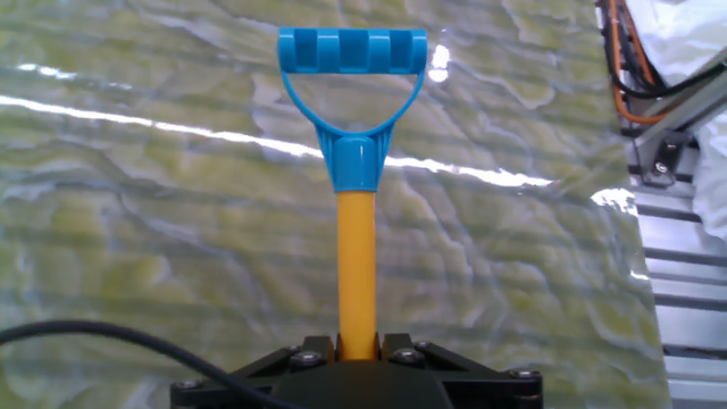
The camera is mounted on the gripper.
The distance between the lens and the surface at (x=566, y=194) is 43.6 cm.
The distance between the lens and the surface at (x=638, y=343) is 39.6 cm.
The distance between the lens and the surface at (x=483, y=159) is 43.1 cm.
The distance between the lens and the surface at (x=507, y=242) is 40.4 cm.
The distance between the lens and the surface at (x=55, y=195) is 33.7 cm.
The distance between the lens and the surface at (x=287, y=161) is 38.7 cm.
